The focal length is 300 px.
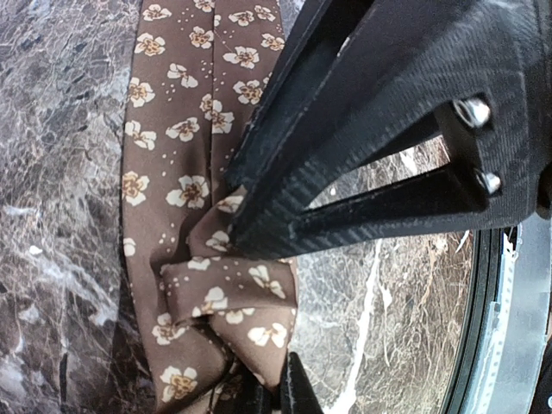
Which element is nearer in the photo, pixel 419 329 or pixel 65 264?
pixel 65 264

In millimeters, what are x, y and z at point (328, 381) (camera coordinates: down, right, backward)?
(74, 26, -110)

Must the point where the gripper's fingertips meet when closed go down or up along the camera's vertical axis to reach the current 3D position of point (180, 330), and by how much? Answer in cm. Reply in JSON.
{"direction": "up", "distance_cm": 2.0}

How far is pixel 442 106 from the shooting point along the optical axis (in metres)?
0.04

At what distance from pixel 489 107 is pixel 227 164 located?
0.08 meters

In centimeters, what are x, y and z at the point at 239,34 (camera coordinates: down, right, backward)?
(-7.0, -1.2, -10.5)

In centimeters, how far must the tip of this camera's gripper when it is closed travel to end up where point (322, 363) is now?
2.8

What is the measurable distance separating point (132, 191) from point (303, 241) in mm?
52

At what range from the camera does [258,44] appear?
4.24 inches

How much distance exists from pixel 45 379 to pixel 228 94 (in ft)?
0.37

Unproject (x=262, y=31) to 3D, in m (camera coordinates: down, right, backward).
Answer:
(-0.074, -0.002, -0.110)

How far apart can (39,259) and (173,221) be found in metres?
0.04

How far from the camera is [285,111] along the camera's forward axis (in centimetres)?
7.9

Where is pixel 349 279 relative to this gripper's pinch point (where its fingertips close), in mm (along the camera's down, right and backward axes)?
(-24, 33, -30)

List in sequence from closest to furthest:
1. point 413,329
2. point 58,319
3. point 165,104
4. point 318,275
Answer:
point 58,319, point 165,104, point 318,275, point 413,329

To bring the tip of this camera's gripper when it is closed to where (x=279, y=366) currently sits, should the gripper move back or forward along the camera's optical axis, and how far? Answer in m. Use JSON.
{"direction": "back", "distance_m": 0.019}

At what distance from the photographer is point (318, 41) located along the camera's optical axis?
6.7 centimetres

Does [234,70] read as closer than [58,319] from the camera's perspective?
No

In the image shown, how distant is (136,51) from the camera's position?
0.09 meters

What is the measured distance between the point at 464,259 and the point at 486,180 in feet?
0.55

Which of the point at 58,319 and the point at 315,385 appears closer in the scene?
the point at 58,319

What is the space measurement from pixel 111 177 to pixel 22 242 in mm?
35

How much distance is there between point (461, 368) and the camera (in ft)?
0.56

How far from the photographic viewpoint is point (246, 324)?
7.3 cm

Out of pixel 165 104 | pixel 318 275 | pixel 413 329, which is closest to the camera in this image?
pixel 165 104

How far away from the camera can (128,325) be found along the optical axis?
0.255 feet

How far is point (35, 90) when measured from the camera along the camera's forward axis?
0.07m
